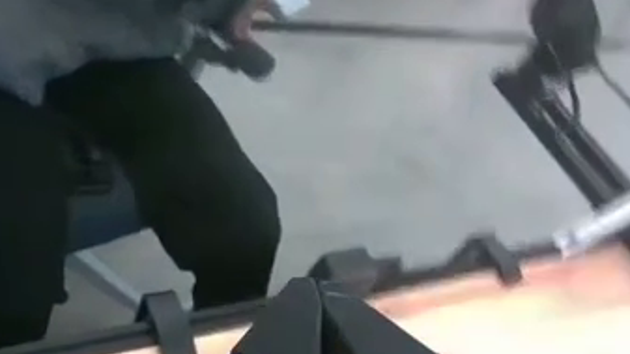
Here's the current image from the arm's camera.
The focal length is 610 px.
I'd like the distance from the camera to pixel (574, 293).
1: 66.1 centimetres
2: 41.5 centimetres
1: 66.1 centimetres
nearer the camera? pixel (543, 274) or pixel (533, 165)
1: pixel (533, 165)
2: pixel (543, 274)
2: pixel (543, 274)
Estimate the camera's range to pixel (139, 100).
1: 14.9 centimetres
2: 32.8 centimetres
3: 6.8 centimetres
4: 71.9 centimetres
4: 71.9 centimetres
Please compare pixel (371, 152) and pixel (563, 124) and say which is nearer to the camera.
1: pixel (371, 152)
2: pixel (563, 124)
2: pixel (563, 124)
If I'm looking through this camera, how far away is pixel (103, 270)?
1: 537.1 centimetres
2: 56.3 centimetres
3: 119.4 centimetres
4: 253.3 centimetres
3: 119.4 centimetres
